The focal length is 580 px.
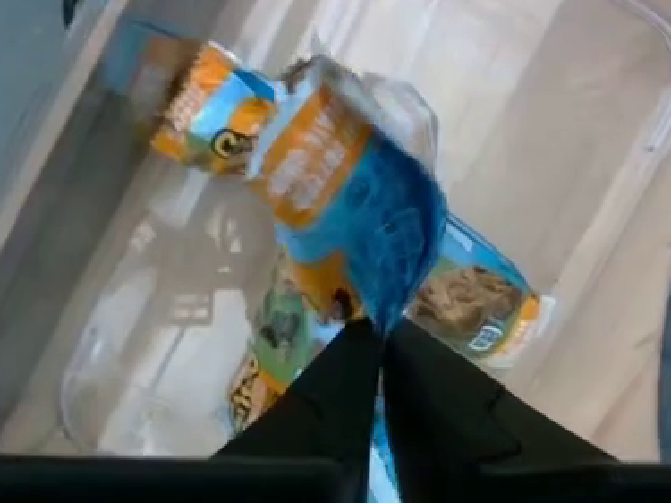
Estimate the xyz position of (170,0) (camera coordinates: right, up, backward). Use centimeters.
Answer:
(-4.9, 7.5, -17.2)

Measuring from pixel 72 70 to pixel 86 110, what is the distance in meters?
0.01

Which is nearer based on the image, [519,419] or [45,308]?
[519,419]

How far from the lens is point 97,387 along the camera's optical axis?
0.630 ft

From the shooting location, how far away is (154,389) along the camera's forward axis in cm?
19.4

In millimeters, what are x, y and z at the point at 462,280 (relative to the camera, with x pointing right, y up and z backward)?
(38, -8, -173)

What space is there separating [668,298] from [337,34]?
146mm

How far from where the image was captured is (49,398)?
7.51 inches

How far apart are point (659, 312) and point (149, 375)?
17.7cm

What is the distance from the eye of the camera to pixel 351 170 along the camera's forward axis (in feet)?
0.43

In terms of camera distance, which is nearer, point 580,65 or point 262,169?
point 262,169

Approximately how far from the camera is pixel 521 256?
199 mm

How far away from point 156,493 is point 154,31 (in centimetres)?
16.4

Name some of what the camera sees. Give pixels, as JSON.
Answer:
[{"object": "blue granola bar", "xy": [360, 217]}]

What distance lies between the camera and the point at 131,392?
0.634 ft

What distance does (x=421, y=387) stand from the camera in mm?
83

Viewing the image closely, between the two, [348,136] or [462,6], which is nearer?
[348,136]

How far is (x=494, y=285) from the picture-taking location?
17.6 centimetres
